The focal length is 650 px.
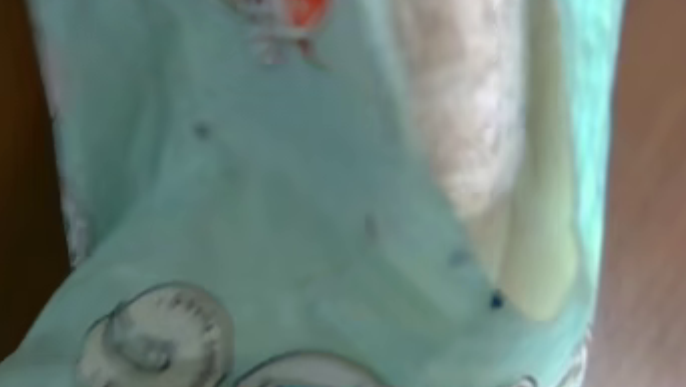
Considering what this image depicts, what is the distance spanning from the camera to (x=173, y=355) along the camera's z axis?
0.064m

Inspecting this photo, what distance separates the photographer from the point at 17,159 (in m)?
0.080

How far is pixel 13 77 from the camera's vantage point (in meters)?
0.078

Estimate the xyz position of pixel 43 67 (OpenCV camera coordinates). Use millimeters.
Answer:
(-35, -15, 73)

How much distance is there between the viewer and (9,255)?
82 mm

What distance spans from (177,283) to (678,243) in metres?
0.079

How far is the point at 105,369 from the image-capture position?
0.063m

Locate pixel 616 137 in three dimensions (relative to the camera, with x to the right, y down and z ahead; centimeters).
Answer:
(3.8, -0.8, 10.1)

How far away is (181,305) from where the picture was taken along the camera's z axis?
0.064m

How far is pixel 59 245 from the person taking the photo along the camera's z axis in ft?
0.273

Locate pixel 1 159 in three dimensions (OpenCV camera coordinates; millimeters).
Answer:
(-44, -5, 79)

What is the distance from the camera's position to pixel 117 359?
2.49 inches

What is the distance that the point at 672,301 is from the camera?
10.9cm
